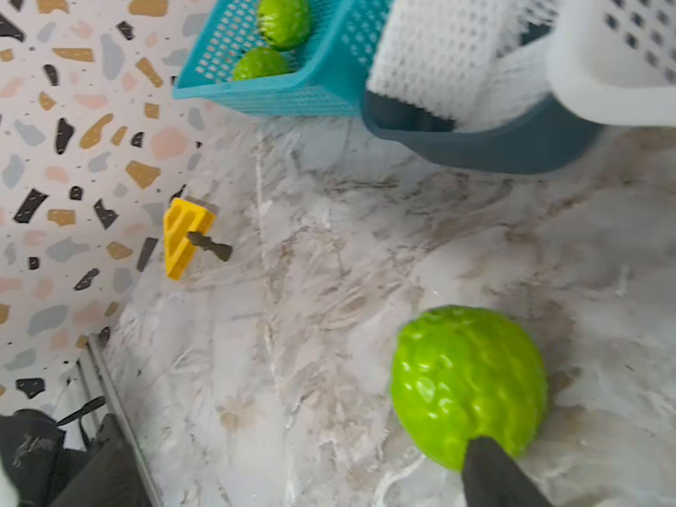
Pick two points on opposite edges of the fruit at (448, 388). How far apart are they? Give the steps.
True size ≈ 7.2 cm
Opposite edges: (393, 402), (544, 366)
Apparent size = √((544 - 393)² + (402 - 366)²) = 155 px
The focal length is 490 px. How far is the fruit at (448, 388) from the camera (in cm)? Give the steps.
Distance from the camera = focal length × true size / apparent size = 490 × 7.2 / 155 = 22.8 cm
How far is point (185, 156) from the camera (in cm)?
83.4
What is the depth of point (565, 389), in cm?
24.3
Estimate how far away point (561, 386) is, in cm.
24.5
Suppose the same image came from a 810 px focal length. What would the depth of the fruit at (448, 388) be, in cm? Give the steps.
Distance from the camera = focal length × true size / apparent size = 810 × 7.2 / 155 = 37.6 cm
